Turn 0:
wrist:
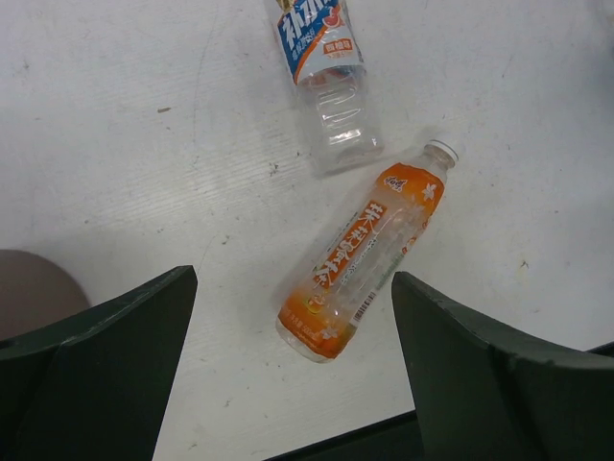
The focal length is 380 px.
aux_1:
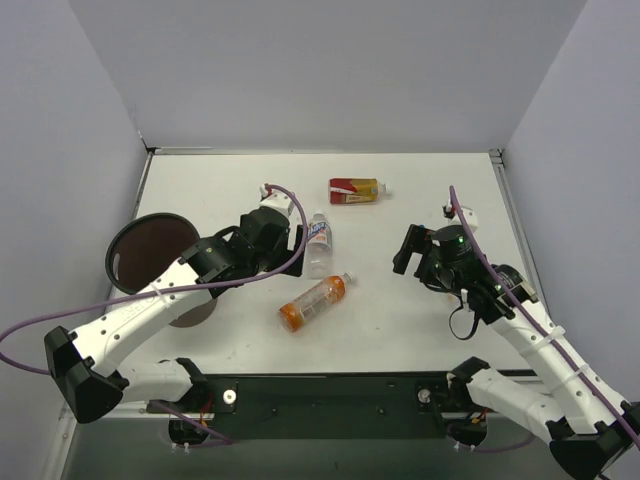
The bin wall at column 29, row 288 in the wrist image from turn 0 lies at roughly 30 cm from the camera.
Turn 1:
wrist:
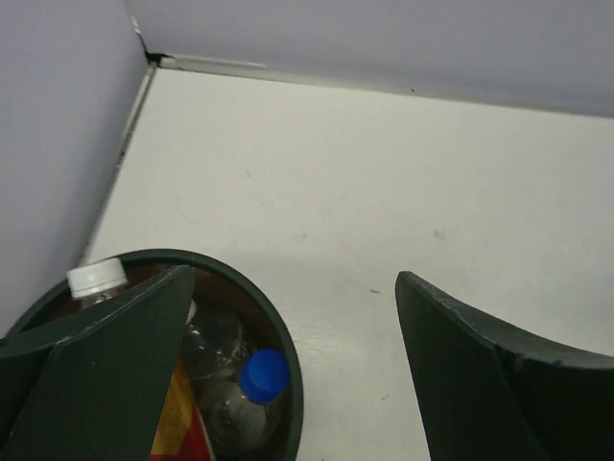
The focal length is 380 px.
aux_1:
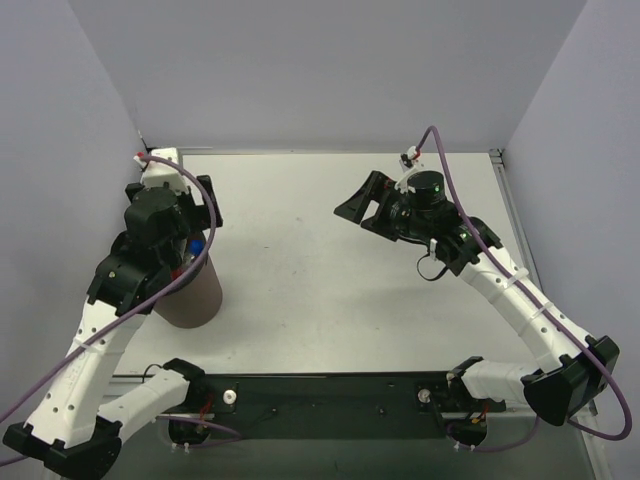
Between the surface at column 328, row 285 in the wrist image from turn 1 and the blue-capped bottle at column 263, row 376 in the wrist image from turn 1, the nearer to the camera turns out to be the blue-capped bottle at column 263, row 376 in the wrist image from turn 1.
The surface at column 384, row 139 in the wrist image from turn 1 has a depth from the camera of 61 cm.
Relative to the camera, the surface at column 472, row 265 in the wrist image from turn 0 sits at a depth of 37 cm.
